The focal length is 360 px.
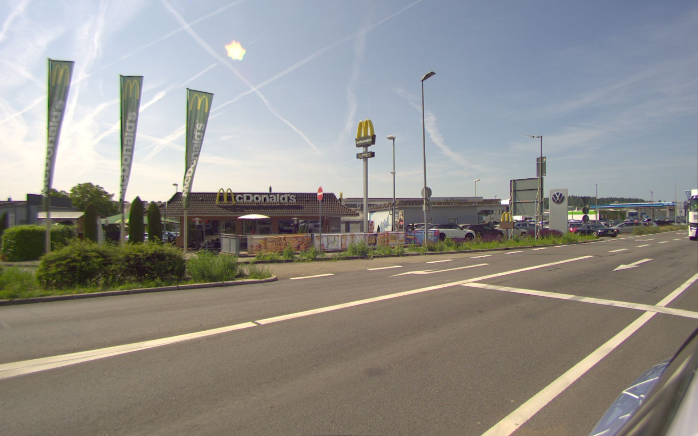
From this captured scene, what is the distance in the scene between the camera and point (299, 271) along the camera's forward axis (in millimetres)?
11528

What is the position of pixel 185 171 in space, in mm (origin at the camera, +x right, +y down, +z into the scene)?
(-8884, -2271, 20181)

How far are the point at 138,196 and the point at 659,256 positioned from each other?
22.4m

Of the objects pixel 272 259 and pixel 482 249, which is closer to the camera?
pixel 272 259

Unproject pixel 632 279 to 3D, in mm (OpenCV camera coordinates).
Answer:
(7071, 1547, 8856)

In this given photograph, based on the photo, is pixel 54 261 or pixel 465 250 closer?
pixel 54 261

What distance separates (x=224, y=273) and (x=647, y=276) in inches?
433

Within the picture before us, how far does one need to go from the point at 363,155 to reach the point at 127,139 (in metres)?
29.7

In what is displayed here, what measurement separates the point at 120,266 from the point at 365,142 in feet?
124

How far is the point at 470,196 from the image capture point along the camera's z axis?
141 ft

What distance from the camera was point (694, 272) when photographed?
9.98m

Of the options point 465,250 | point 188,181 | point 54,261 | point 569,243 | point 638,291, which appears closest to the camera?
point 638,291

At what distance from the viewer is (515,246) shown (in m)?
19.5

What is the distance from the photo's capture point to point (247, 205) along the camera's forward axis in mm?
28514

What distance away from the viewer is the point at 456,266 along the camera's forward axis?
11989mm

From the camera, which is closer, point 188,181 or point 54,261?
point 54,261

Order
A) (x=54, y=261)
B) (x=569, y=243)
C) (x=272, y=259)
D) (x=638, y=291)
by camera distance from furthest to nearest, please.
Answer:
(x=569, y=243), (x=272, y=259), (x=54, y=261), (x=638, y=291)

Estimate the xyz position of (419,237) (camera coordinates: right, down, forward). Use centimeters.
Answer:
(569, 171, 2721)

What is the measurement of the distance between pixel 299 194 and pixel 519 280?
22422mm

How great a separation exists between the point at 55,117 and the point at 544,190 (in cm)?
2759

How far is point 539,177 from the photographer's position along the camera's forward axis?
79.5ft

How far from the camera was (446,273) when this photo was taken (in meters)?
10.2

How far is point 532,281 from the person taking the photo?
29.2 ft
